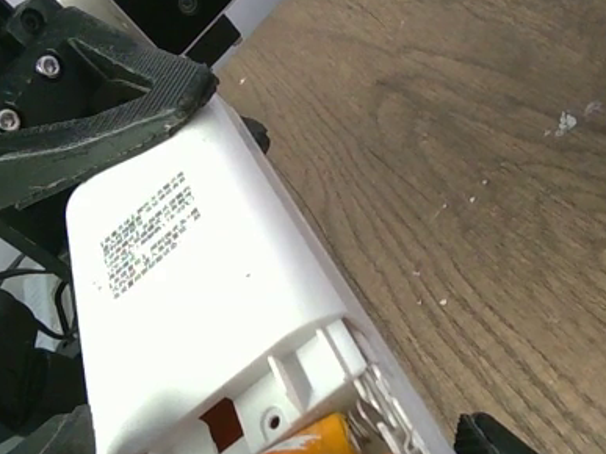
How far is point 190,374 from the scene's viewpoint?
3.95 inches

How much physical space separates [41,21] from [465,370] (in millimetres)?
239

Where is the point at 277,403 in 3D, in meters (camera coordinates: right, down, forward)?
(-0.004, 0.027, 0.092)

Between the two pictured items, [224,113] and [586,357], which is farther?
[586,357]

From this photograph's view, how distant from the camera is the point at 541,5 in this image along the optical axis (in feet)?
1.244

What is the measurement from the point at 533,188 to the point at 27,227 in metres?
0.250

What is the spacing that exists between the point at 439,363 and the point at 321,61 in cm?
28.4

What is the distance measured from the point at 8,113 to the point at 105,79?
3.1cm

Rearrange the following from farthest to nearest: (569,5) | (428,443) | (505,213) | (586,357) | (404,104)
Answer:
(404,104)
(569,5)
(505,213)
(586,357)
(428,443)

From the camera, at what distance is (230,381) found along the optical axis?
95 mm

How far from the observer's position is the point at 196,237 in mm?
119

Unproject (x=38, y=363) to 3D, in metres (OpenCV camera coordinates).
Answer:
(-0.180, 0.093, 0.409)

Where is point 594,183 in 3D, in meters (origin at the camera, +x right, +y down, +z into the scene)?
(0.144, -0.021, 0.304)

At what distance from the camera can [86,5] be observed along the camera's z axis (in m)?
0.212

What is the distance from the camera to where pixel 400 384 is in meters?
0.089

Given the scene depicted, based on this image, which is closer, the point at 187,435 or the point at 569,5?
the point at 187,435

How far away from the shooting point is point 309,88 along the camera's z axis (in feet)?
1.625

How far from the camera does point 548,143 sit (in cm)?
33.1

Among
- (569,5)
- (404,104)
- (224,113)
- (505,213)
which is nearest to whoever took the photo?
(224,113)

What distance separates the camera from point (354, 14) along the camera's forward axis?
503 millimetres

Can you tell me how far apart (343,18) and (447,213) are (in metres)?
0.235

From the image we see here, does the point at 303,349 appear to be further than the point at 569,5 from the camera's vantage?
No
